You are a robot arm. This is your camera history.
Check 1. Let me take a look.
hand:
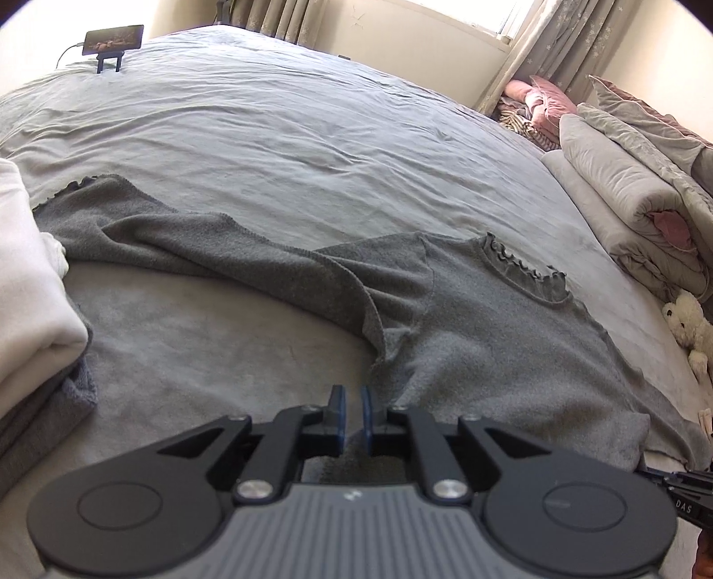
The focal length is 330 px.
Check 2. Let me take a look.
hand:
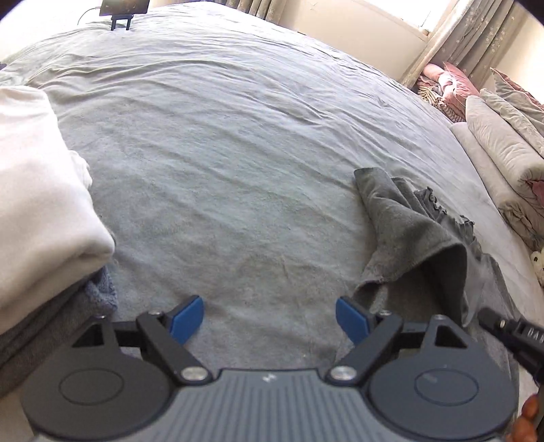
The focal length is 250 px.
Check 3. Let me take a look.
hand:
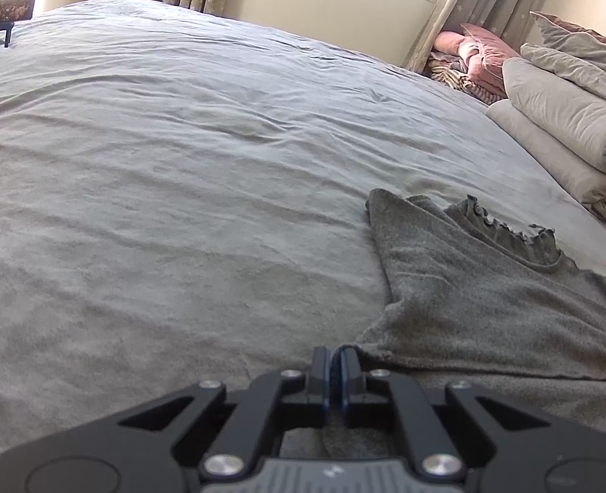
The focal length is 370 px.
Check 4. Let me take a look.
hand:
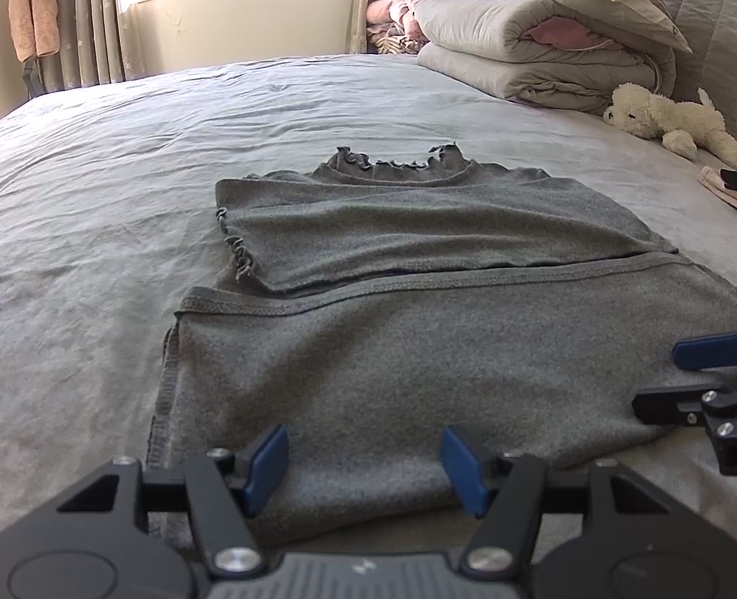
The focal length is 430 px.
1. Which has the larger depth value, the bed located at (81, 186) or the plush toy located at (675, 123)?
The plush toy.
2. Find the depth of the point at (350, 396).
170mm.
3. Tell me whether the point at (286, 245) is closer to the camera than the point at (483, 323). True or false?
False
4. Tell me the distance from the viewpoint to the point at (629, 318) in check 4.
218mm from the camera.
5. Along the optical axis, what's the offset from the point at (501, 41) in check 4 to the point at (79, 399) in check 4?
Estimated -535mm.
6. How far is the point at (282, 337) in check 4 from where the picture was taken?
That's 190mm.
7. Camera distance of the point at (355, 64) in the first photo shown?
I'd estimate 1029mm.
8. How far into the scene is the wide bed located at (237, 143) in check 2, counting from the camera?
Looks like 256mm.
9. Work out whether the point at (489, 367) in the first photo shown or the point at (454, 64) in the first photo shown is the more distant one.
It would be the point at (454, 64) in the first photo shown.
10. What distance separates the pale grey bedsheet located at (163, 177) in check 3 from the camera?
I'd say 245mm.
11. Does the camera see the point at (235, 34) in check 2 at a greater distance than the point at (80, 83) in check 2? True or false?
True
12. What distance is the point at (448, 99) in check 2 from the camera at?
That's 1172mm.
